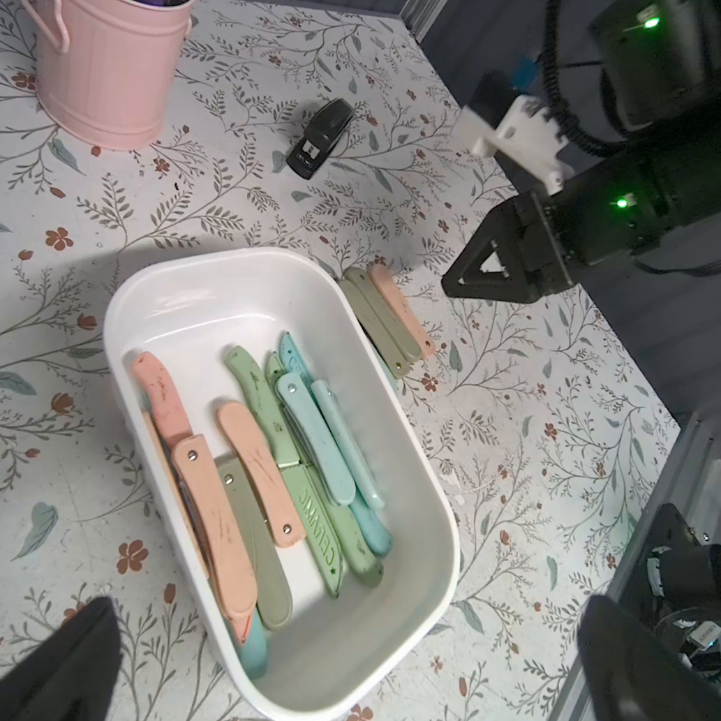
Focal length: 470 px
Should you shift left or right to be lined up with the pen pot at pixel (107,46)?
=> My answer: left.
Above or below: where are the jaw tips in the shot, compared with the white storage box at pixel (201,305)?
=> In the shot, the jaw tips are below the white storage box at pixel (201,305).
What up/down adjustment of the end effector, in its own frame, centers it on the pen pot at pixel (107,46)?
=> Move the gripper 117 mm up.
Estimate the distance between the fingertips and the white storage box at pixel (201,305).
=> About 267 mm.
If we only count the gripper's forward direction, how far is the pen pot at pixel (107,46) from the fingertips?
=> About 289 mm.
